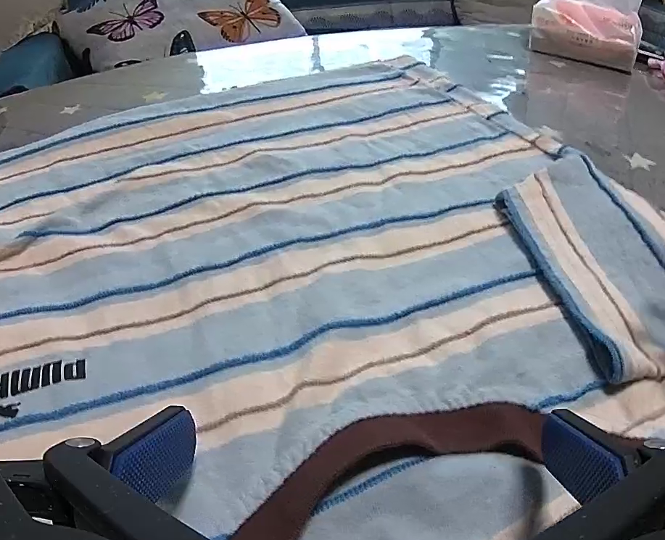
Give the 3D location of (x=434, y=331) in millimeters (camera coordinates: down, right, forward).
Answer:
(22, 37, 193)

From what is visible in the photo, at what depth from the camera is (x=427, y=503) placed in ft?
0.459

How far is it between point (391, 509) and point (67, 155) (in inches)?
12.61

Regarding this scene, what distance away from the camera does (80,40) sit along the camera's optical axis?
1.303 m

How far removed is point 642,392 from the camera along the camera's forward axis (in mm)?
166

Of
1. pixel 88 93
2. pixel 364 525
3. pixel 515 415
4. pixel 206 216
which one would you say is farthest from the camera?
pixel 88 93

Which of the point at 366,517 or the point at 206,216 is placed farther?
the point at 206,216

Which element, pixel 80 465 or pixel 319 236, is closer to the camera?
pixel 80 465

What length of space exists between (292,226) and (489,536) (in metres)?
0.164

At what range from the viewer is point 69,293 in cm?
21.9

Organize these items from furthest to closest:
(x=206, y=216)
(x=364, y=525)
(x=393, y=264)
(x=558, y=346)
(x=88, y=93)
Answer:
(x=88, y=93)
(x=206, y=216)
(x=393, y=264)
(x=558, y=346)
(x=364, y=525)

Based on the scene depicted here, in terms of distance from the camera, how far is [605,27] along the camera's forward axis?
462 mm

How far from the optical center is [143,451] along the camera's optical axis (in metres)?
0.112

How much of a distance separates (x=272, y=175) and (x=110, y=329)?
13.1 cm

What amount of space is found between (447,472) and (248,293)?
106 millimetres

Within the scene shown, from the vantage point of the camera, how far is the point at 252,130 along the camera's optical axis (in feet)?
1.133

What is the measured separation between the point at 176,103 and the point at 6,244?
194 mm

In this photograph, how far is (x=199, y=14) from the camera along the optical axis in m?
1.349

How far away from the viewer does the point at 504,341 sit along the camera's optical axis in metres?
0.187

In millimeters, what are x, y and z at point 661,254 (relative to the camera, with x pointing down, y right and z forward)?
(-8, 151, 217)

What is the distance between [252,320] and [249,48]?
0.408 meters

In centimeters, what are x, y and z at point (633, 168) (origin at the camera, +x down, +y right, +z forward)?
(-6.5, 18.7, 29.7)
